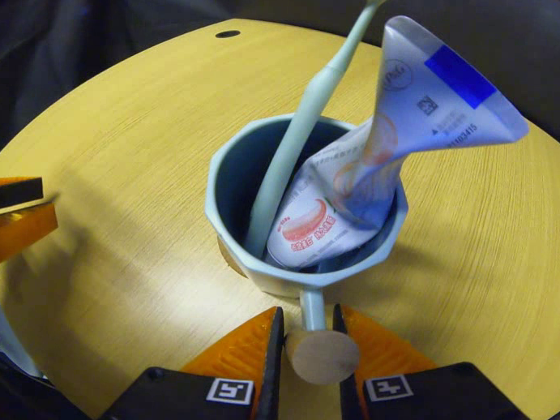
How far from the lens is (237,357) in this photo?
8.7 centimetres

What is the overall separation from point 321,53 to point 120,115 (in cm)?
37.3

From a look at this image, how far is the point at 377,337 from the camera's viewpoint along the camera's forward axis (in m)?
0.09

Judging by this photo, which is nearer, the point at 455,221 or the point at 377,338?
the point at 377,338

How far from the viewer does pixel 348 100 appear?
1.022ft

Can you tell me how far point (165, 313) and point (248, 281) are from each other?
0.274 feet

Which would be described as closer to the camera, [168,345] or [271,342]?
[271,342]

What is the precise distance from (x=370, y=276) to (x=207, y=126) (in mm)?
268

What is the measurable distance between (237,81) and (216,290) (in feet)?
1.10

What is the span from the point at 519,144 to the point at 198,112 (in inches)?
19.25

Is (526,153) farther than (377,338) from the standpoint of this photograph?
Yes

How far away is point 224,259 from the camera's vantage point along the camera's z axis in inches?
8.53

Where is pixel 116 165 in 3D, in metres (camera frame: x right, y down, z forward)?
(-0.214, -0.063, 0.282)

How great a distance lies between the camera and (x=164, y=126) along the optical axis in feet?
1.02

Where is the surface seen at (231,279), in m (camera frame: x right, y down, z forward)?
(-0.041, 0.065, 0.207)

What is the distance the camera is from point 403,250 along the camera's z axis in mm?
203

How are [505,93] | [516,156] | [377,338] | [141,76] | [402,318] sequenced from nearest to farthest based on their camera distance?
[377,338] → [402,318] → [516,156] → [505,93] → [141,76]

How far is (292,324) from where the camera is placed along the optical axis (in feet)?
0.59

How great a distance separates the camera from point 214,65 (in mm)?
389

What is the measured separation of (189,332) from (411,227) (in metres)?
0.22

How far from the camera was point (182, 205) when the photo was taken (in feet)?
0.80

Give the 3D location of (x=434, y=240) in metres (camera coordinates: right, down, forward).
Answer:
(0.140, 0.033, 0.204)

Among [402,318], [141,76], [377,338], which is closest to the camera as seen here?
[377,338]
